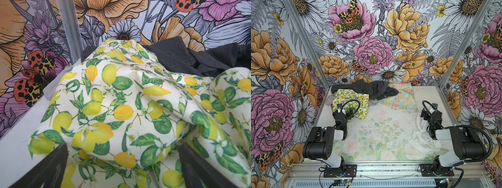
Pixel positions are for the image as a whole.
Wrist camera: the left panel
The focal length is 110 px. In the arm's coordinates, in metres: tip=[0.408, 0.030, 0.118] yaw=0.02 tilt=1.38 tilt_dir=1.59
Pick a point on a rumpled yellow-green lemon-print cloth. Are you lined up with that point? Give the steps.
Rumpled yellow-green lemon-print cloth: pixel (123, 111)
Where the gripper would land if lowered straight down: (122, 165)
Error right in the picture ≈ 0.001 m
Error up in the picture ≈ 0.042 m
Picture right, in the arm's axes = (cos(yaw), sin(yaw)) = (cos(0.02), sin(0.02)) = (1.000, 0.020)
Picture up, in the arm's axes = (-sin(yaw), cos(yaw)) = (-0.020, 1.000)
Move = error right * picture right + error up * picture up = 0.001 * (1.000, 0.020) + 0.042 * (-0.020, 1.000) = (0.000, 0.042) m
Target = tip + move = (0.408, 0.030) + (0.000, 0.042) = (0.408, 0.072) m
Length of the move = sqrt(0.000^2 + 0.042^2) = 0.042 m
Lined up (within 0.02 m)? 0.042 >= 0.02, so no
